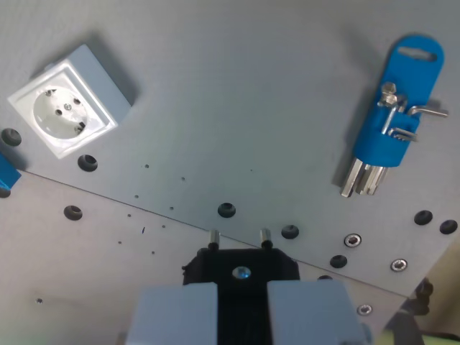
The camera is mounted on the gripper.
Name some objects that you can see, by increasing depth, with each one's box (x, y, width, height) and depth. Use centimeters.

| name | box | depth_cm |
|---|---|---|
| white power socket | [8, 45, 123, 113] | 34.9 |
| blue hex key set | [341, 35, 107, 162] | 36.2 |
| blue plastic part | [354, 35, 90, 132] | 36.6 |

